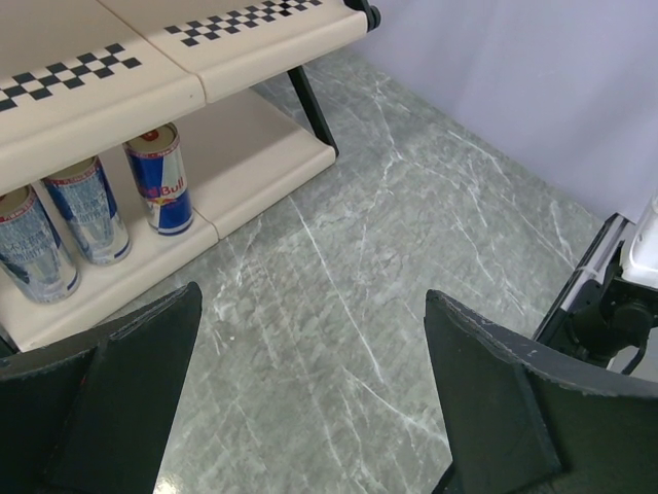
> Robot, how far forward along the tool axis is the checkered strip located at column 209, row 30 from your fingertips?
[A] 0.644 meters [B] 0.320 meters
[B] 0.320 meters
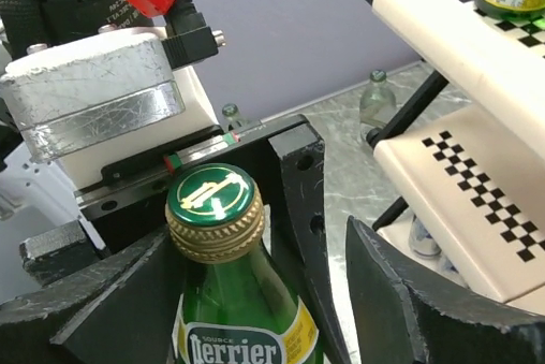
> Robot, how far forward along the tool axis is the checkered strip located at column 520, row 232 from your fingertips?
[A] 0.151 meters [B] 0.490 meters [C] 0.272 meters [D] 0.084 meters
[A] 0.151 meters
